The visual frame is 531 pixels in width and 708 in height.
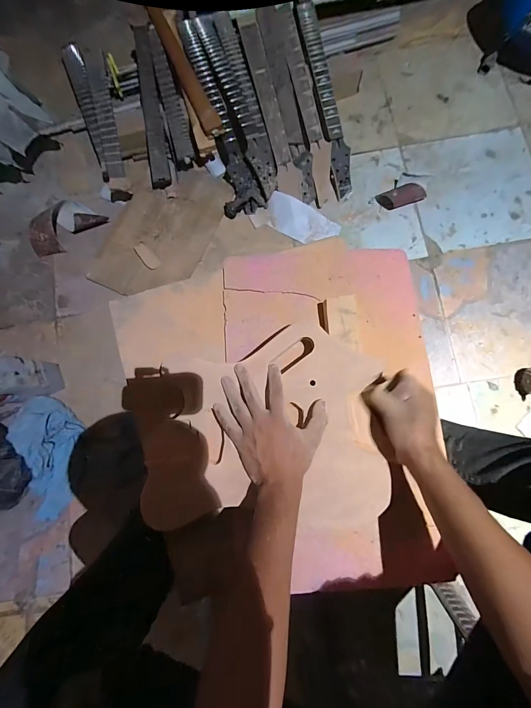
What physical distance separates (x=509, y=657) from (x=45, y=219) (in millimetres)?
1348

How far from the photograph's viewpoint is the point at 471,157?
1009mm

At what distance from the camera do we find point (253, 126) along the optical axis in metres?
0.958

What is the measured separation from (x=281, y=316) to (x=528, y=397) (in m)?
0.803

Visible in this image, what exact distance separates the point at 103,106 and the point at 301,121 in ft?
2.100

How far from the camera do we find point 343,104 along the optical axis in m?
1.060

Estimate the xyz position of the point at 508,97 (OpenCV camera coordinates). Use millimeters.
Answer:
(806, -851, 1032)

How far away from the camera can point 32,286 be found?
101.3 cm

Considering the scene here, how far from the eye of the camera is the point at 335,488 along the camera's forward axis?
45.5 cm

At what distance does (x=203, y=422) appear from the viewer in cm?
47.0

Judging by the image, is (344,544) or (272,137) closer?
(344,544)

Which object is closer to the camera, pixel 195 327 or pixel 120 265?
pixel 195 327

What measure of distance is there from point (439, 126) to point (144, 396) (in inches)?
49.89

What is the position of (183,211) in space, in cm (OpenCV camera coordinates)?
(-27.0, -46.8, 102.1)

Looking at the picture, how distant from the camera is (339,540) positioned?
47.3 cm

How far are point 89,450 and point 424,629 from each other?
102.6cm

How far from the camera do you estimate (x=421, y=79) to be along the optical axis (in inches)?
42.62

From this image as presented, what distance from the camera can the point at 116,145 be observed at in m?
0.957

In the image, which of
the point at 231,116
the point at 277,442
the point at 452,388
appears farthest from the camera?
the point at 231,116

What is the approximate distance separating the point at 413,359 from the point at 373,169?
810 mm

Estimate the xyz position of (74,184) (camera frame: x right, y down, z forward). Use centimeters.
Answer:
(-64.7, -57.4, 105.4)

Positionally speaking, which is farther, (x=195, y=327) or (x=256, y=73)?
(x=256, y=73)

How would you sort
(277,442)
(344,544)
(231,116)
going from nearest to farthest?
(277,442) → (344,544) → (231,116)
